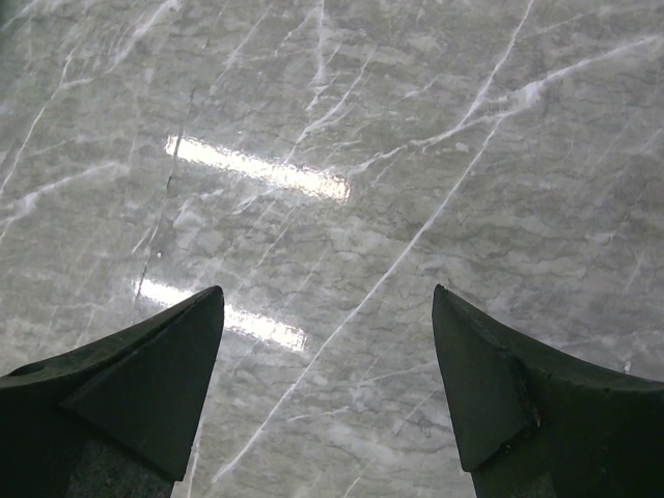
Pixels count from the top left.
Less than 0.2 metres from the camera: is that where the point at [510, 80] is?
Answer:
No
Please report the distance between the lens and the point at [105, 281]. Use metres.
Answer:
About 0.313 metres.
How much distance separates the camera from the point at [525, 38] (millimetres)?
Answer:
It's roughly 263 millimetres from the lens.
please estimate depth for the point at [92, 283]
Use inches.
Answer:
Approximately 12.4 inches.
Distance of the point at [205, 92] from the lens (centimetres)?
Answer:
The camera is 29.8 centimetres from the point at [205, 92].
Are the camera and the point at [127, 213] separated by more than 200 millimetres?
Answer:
Yes
